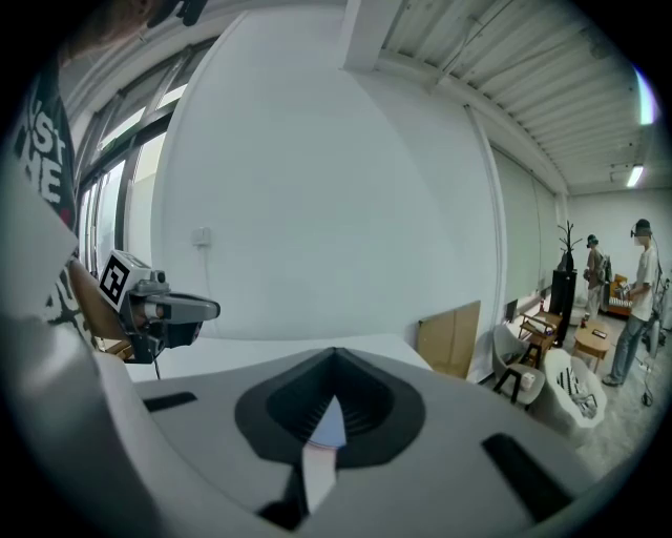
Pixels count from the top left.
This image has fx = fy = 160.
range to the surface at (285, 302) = 71.7 cm
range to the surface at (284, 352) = 55.0 cm
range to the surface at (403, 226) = 77.9 cm
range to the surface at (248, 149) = 62.4 cm
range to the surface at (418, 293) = 82.5 cm
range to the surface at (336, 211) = 71.9 cm
